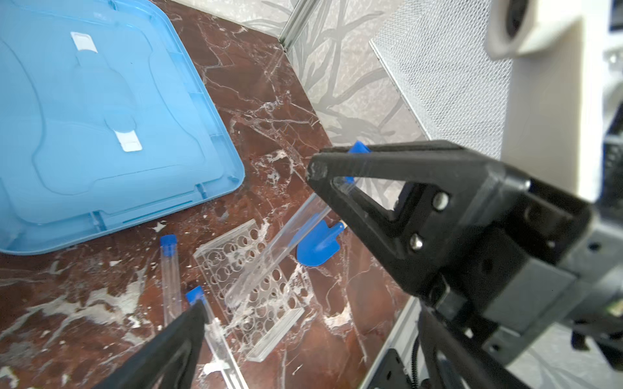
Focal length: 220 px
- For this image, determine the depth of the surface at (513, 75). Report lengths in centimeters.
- 10 cm.
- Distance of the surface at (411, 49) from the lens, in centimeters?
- 46 cm.
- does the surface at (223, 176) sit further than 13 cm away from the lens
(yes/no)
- Yes.
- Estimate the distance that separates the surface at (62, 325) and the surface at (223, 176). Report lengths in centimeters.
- 21 cm.
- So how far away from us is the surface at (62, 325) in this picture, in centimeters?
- 18 cm.
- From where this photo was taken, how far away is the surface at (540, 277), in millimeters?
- 69 mm.
